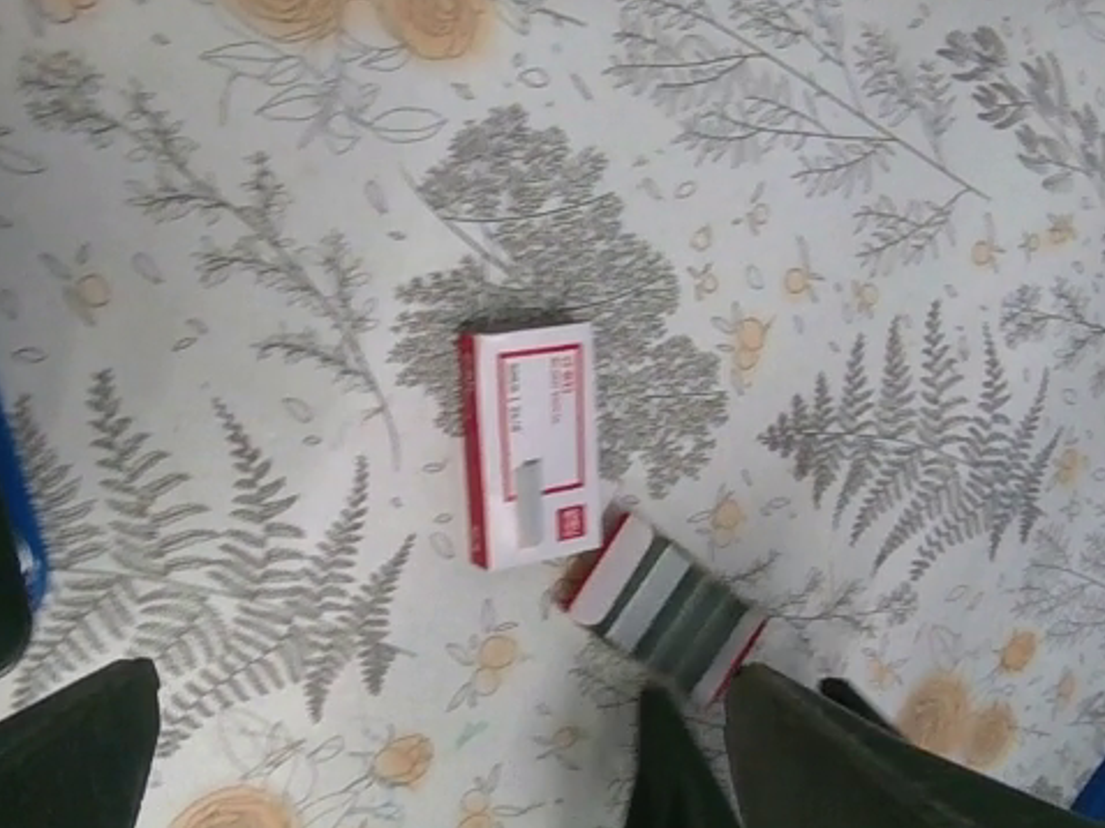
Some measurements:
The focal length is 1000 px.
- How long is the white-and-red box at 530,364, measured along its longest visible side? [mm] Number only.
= 67
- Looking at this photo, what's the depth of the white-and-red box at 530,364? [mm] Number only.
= 277
